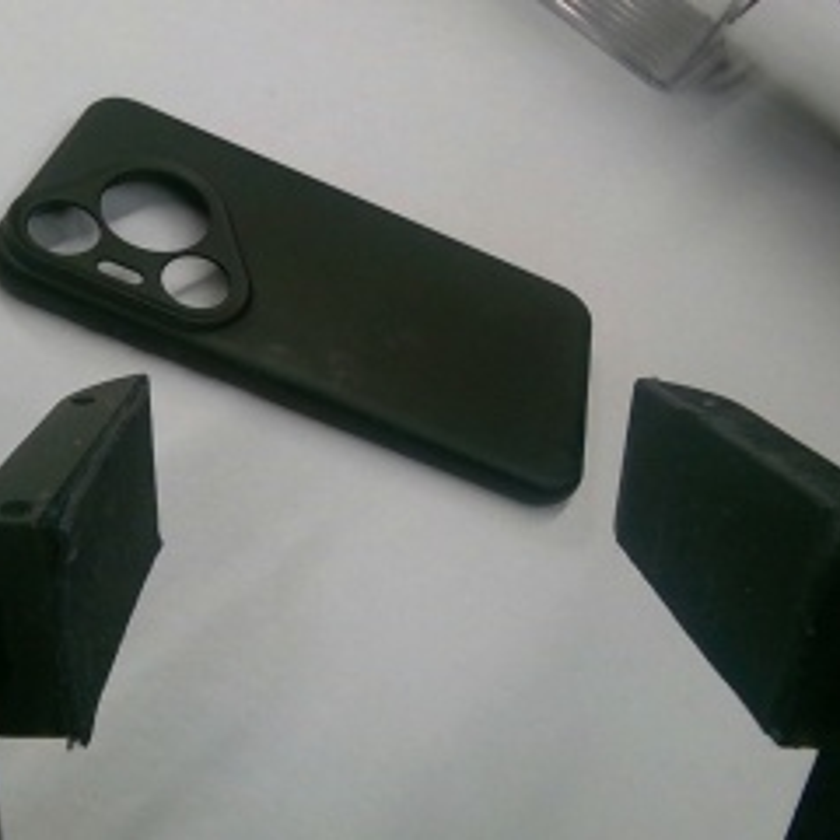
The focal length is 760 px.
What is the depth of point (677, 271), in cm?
27.8
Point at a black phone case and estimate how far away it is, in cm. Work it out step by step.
Location: (379, 327)
Opposite edges: (33, 181), (584, 408)
Size in the image = sqrt((584 - 33)^2 + (408 - 181)^2) = 596 px
True size ≈ 16.2 cm
Depth = focal length * true size / size in the image = 760 * 16.2 / 596 = 20.7 cm
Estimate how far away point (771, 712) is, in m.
0.076
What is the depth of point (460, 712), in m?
0.171
